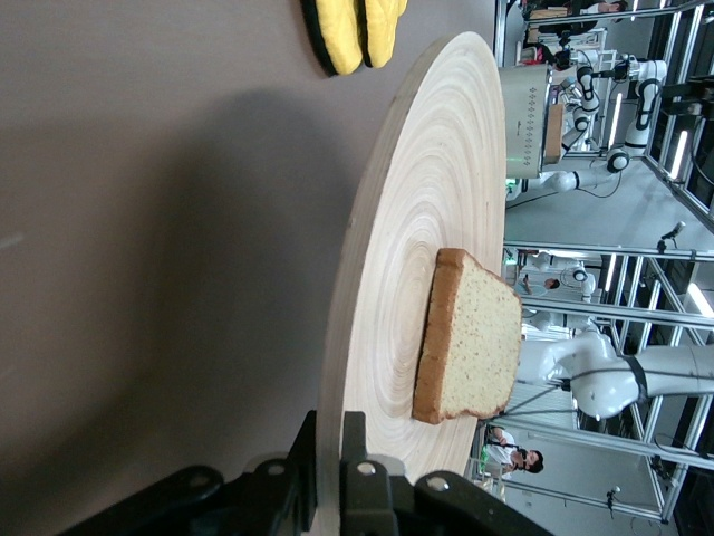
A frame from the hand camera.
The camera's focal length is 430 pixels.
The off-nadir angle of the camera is 69 deg.
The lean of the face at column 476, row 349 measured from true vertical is 68 deg.
